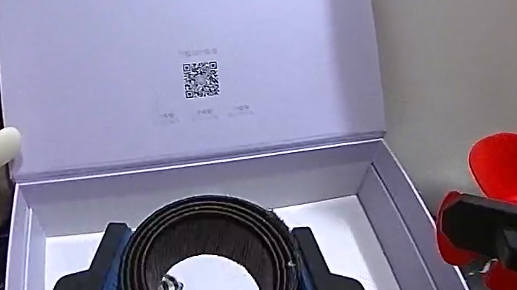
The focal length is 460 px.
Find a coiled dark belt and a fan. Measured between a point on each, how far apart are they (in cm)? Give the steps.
Coiled dark belt: pixel (241, 231), depth ~ 11.3 cm
Fan: pixel (501, 161), depth ~ 12.5 cm
Gap in the image plane ~ 8.8 cm
Depth gap = 12.5 - 11.3 = 1.2 cm
Straight-line distance = sqrt(gap in the image plane**2 + depth gap**2) = sqrt(8.8**2 + 1.2**2) = 8.9 cm
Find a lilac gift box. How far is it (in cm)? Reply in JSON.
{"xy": [188, 33], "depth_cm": 24.9}
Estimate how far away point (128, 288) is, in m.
0.098
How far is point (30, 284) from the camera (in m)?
0.222
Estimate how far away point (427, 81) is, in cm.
25.5
